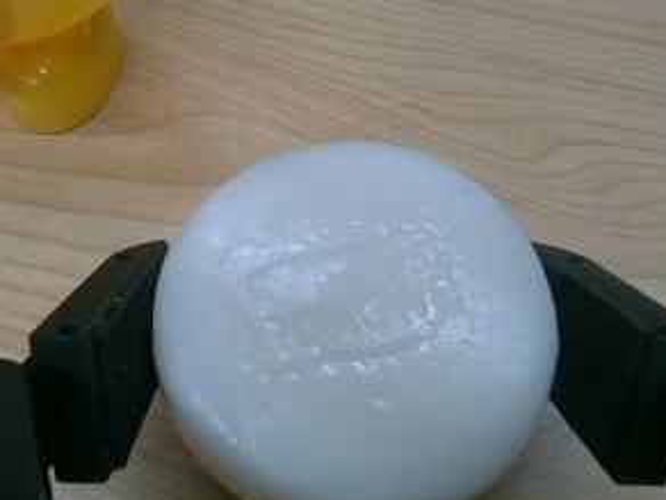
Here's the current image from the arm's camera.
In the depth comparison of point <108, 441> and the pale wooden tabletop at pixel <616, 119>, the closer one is point <108, 441>.
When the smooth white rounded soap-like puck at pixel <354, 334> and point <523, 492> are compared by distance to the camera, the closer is the smooth white rounded soap-like puck at pixel <354, 334>.
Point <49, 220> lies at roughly 12.0 cm from the camera.
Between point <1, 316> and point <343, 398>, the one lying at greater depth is point <1, 316>.
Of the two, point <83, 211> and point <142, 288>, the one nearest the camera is point <142, 288>.
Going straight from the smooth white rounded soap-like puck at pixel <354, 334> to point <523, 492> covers 5.8 cm.
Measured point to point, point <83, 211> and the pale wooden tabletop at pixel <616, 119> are 14.5 cm apart.
